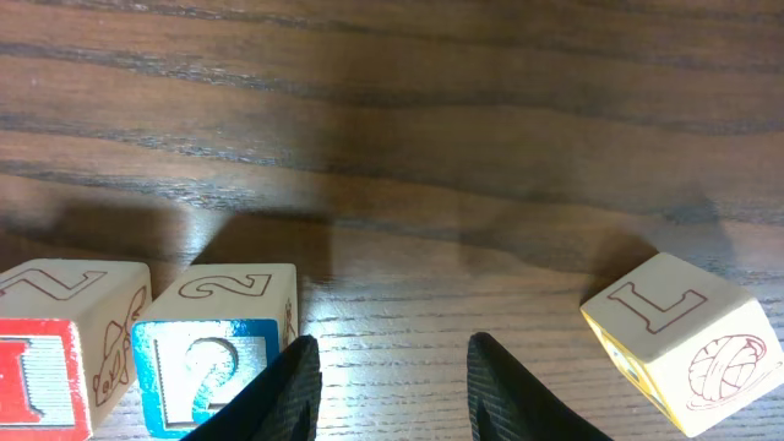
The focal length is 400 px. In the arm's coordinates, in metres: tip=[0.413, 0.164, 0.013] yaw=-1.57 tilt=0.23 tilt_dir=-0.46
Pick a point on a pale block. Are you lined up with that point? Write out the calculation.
Pale block: pixel (679, 324)
Spot straight below the gripper: (379, 318)
Gap right in the image ≈ 0.073 m
Gap up in the image ≈ 0.008 m
Image right, in the arm's axes = (cos(yaw), sin(yaw)) = (cos(-1.57), sin(-1.57)) = (0.001, -1.000)
Image up, in the arm's axes = (-sin(yaw), cos(yaw)) = (1.000, 0.001)
Move = gap right · image right + gap up · image up = 0.073 · (0.001, -1.000) + 0.008 · (1.000, 0.001) = (0.008, -0.073) m
Goal = tip + move = (0.413, 0.164) + (0.008, -0.073) = (0.421, 0.091) m
Distance to move = √(0.008² + (-0.073)²) = 0.073 m
Lined up (within 0.02 m)? 0.073 ≥ 0.02, so no
